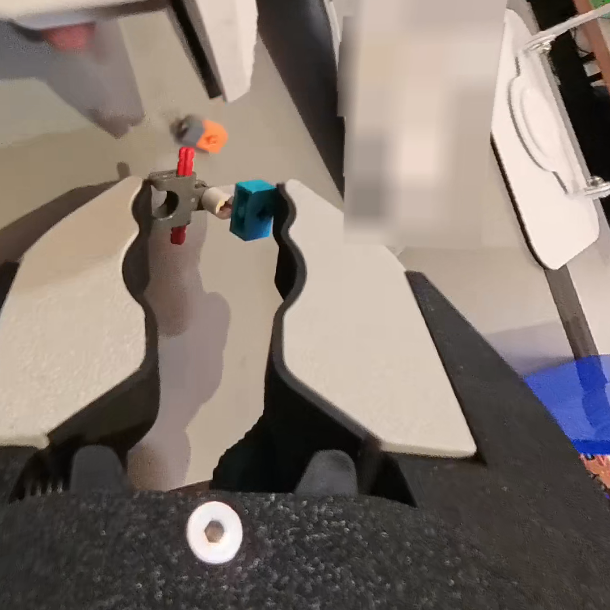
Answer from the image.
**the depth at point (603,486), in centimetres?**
Along the camera's viewing axis, point (603,486) is 35.8 centimetres out.

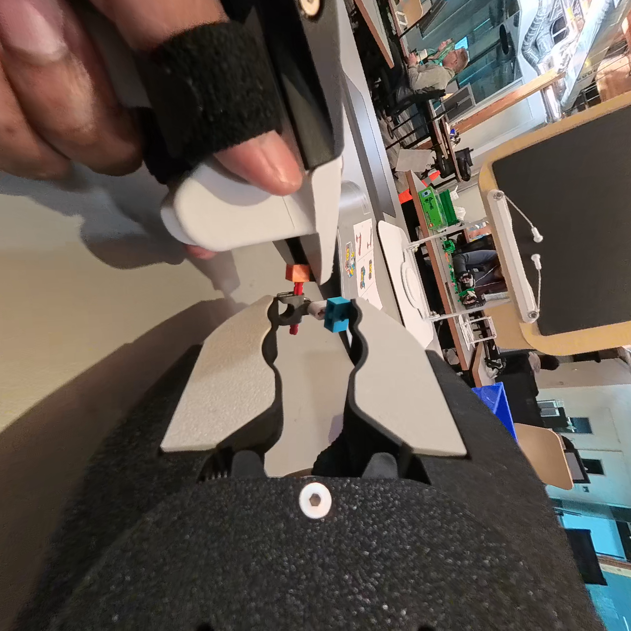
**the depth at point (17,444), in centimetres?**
Along the camera's viewing axis, point (17,444) is 8.5 centimetres out.

